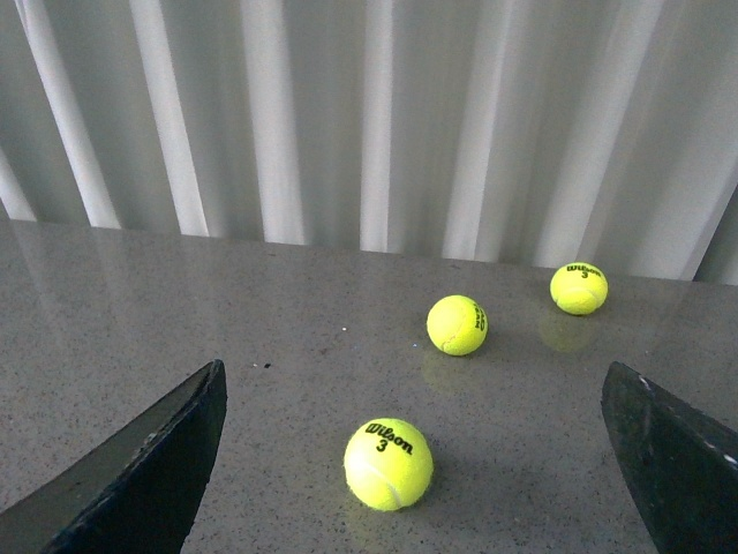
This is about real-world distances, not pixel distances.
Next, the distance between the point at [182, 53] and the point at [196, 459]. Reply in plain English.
It's about 647 millimetres.
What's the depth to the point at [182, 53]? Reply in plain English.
Maybe 598 millimetres.
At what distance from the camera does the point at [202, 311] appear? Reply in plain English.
It's about 569 millimetres away.
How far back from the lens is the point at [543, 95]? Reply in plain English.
The point at [543, 95] sits about 587 millimetres away.
